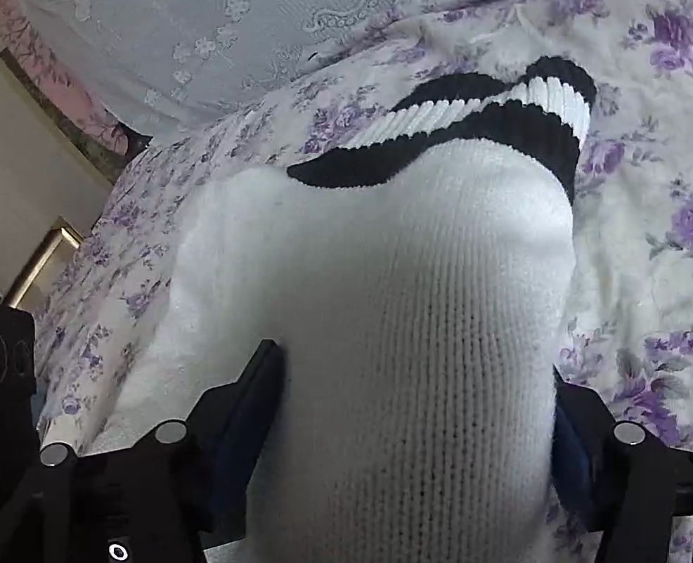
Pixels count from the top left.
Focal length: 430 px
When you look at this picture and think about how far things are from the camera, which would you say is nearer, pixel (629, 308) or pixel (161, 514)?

Pixel (161, 514).

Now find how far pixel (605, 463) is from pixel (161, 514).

~3.2 inches.

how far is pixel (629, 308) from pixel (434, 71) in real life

~8.5 inches.

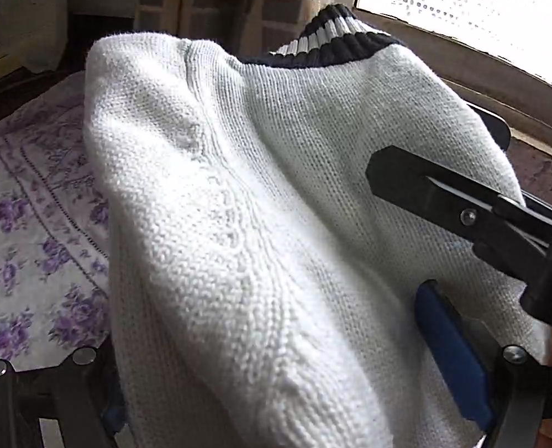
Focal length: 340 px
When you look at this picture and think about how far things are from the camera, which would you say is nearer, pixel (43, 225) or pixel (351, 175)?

Pixel (351, 175).

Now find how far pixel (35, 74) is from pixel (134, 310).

~25.9 inches.

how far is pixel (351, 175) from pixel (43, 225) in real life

~14.6 inches.

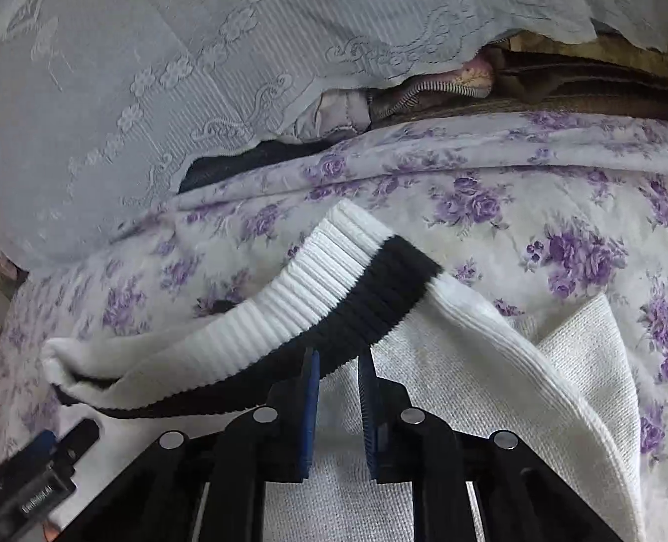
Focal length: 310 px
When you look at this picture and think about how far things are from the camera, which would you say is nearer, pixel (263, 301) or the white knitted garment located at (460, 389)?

The white knitted garment located at (460, 389).

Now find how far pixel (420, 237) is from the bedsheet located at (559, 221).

~3.5 inches.

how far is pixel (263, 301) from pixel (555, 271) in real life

~6.5 inches.

